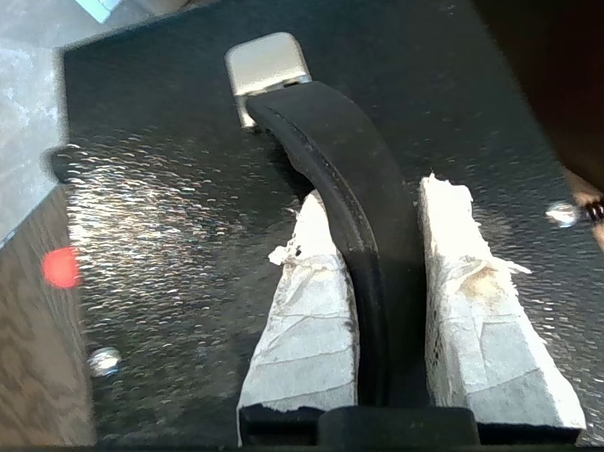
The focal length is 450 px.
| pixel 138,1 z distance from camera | 59.6 centimeters |
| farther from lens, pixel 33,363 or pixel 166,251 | pixel 33,363 |
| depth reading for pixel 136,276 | 15.9 centimeters |
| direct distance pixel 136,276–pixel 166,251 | 1.3 centimeters |
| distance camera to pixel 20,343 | 60.7 centimeters |
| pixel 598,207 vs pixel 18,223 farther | pixel 18,223 |
